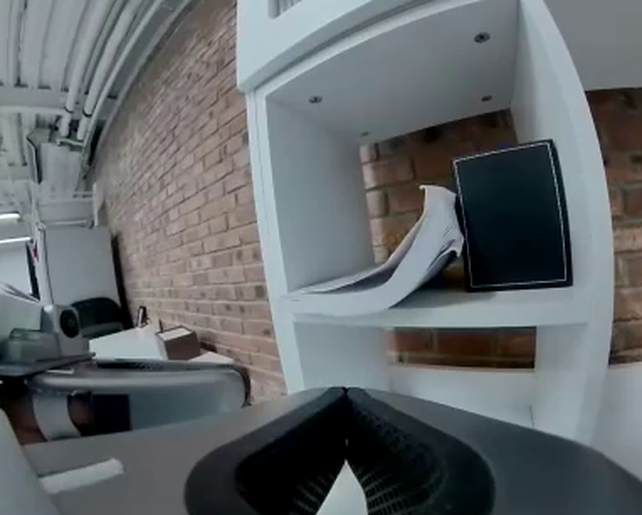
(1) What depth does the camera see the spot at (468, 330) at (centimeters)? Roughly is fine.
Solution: 42 centimeters
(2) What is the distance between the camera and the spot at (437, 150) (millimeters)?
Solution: 418 millimeters
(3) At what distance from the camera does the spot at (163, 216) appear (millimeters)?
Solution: 1136 millimeters
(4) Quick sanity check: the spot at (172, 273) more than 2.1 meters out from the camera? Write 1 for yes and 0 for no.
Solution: 0
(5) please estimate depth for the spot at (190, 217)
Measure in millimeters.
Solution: 972 millimeters
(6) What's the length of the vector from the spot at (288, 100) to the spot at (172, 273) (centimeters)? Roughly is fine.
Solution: 113 centimeters
